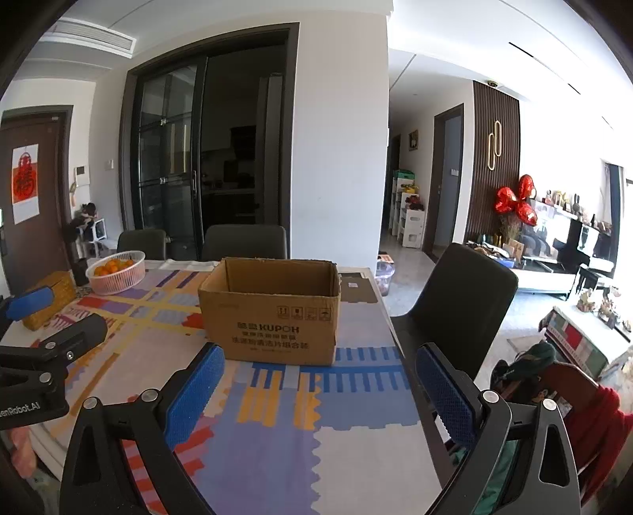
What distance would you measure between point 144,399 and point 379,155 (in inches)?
61.87

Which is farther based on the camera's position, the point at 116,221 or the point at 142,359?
the point at 116,221

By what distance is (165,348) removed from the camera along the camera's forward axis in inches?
16.39

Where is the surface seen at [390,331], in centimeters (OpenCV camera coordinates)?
(15.7, 13.1, 51.9)

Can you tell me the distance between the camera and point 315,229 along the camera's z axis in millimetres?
1567

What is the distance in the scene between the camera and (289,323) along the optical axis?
373 millimetres

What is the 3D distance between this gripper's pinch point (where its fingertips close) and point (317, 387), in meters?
0.288

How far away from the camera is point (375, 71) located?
3.683 ft

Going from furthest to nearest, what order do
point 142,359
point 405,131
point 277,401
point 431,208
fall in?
point 405,131, point 431,208, point 142,359, point 277,401

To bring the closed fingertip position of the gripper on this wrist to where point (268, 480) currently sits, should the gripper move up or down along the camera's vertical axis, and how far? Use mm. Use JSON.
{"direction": "down", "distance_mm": 220}

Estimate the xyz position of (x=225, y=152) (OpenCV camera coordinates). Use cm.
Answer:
(-77.6, -98.8, 172.4)

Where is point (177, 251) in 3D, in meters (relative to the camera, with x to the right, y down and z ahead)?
(-1.221, -0.178, 1.823)

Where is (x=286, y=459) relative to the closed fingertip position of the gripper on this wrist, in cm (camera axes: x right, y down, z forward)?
(-4.5, 20.6, 11.8)

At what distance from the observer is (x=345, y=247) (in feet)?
5.287

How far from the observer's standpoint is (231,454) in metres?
0.243

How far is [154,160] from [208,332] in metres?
1.910

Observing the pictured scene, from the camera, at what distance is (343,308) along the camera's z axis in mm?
609

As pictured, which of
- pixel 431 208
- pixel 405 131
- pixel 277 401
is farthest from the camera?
pixel 405 131

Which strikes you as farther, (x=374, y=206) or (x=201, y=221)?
(x=201, y=221)

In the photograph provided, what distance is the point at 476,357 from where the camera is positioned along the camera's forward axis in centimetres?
58.1

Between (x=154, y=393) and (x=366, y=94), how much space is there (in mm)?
1647

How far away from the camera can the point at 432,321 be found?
2.642ft

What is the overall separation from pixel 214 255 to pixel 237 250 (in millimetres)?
105

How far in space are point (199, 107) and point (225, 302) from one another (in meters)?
1.750

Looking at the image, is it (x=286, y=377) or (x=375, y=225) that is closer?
(x=286, y=377)

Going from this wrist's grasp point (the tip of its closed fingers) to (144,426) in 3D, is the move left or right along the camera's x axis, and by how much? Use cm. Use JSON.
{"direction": "left", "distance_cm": 5.5}

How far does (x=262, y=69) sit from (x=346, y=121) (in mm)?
888
